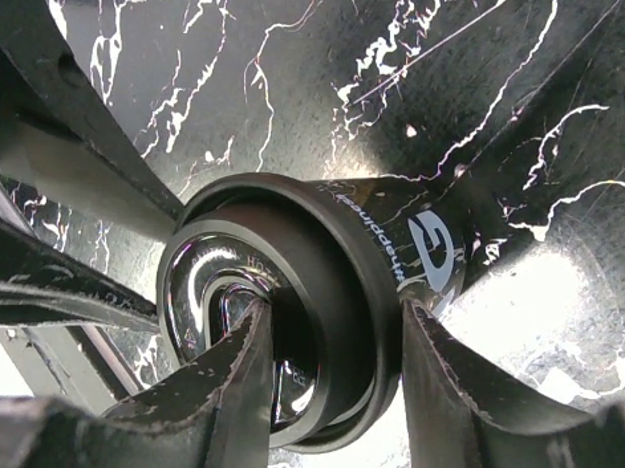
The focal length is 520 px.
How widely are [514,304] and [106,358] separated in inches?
13.23

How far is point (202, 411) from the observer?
0.073 meters

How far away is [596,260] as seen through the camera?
184mm

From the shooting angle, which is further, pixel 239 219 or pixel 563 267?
pixel 563 267

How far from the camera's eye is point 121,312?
170mm

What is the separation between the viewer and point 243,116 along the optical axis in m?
0.274

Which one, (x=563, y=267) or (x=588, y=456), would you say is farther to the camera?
(x=563, y=267)

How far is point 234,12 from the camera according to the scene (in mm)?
262

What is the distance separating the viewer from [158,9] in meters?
0.294

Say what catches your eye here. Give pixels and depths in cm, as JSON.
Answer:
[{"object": "cup", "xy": [441, 249], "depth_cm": 18.3}]

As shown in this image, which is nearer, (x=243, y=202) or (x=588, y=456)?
(x=588, y=456)

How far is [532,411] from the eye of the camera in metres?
0.069

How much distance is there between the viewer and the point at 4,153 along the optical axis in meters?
0.166

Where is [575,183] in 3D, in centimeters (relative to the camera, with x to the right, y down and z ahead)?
(9.6, -1.8, 18.3)

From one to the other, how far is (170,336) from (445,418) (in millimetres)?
114

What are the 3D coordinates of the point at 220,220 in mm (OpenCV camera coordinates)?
(-25, -4, 144)

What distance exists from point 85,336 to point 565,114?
39.7 centimetres

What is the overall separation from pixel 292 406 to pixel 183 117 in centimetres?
20.5
